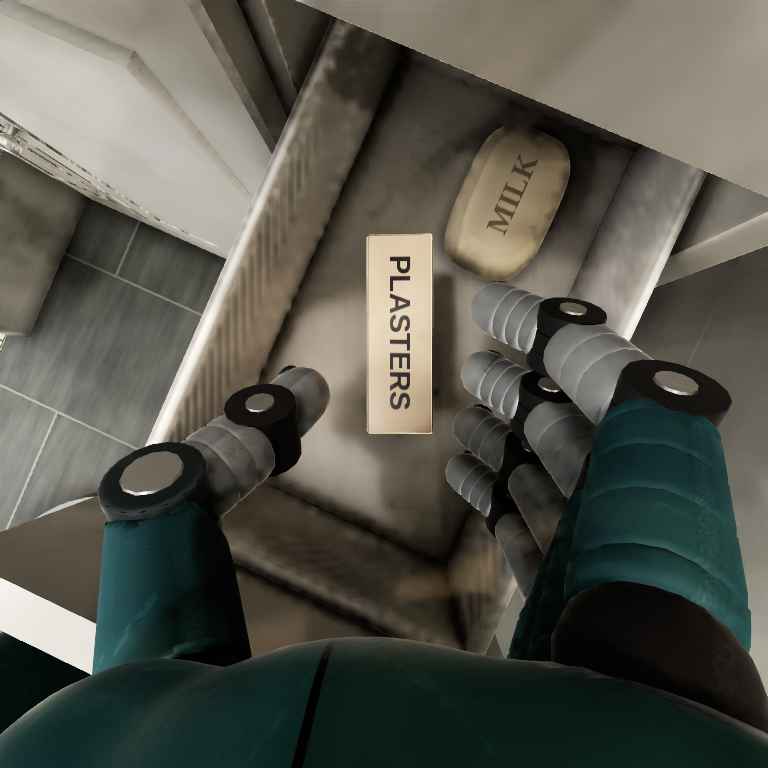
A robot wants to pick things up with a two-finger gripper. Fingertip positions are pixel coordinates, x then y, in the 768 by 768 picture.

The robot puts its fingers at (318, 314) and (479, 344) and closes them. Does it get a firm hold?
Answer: Yes

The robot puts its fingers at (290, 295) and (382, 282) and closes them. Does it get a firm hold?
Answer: No

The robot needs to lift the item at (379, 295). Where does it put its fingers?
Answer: [[347, 341], [451, 341]]

